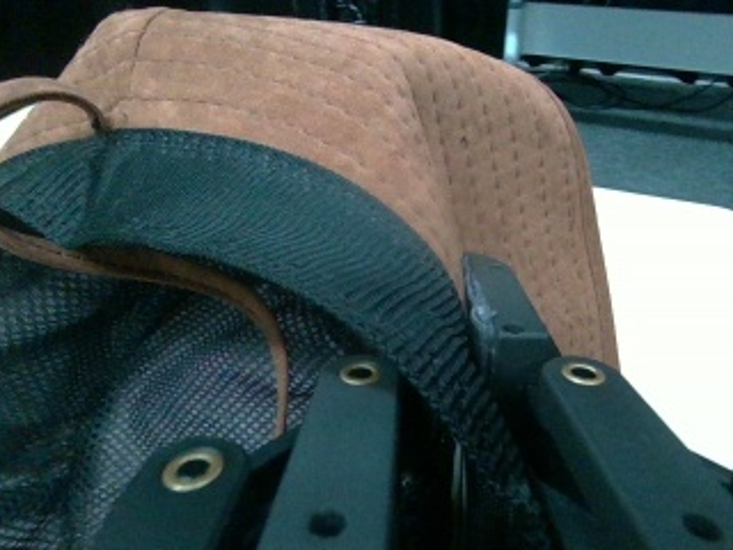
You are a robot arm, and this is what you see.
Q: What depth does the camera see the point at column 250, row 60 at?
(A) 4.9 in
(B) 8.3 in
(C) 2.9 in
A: A
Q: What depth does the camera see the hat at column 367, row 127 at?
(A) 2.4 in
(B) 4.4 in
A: B
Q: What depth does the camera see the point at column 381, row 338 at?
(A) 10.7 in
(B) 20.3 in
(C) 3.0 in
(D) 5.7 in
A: C
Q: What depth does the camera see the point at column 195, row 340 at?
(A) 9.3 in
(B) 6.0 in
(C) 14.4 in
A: B
